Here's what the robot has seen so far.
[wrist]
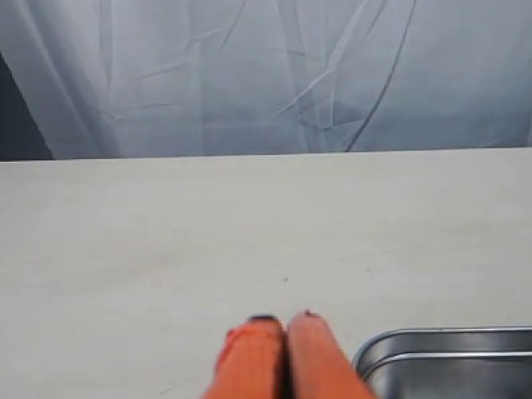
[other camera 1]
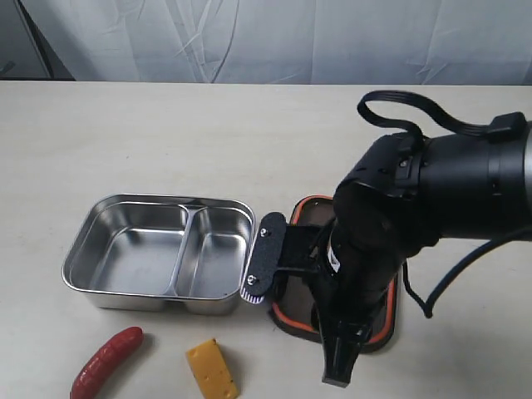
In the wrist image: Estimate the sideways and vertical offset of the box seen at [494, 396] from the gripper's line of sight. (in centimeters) Right 11 cm; down 16 cm
